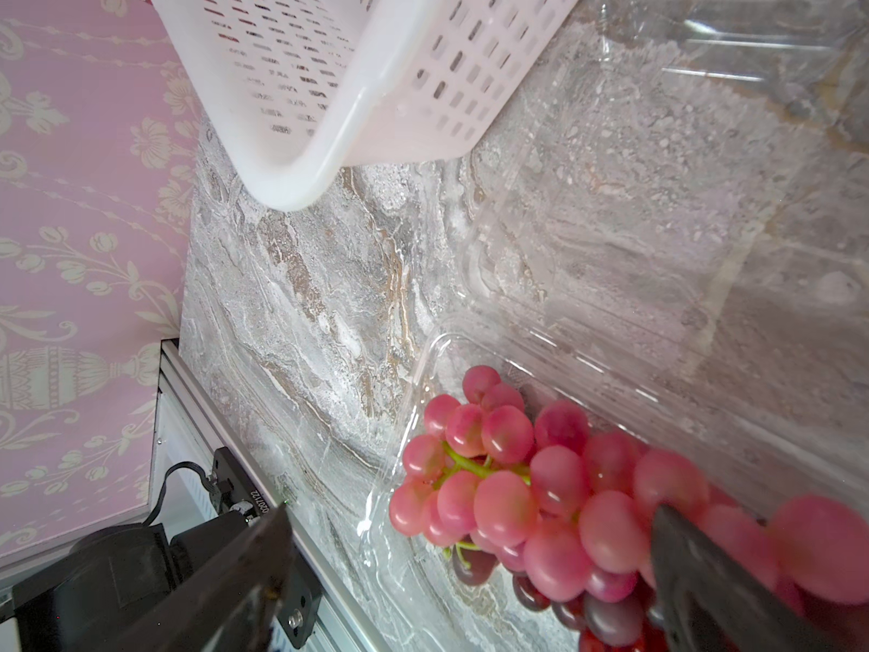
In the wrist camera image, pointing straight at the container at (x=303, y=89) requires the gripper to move up.
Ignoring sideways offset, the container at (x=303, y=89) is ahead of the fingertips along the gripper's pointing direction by one hundred thirty-six millimetres.
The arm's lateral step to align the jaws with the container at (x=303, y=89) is seventy-seven millimetres left.
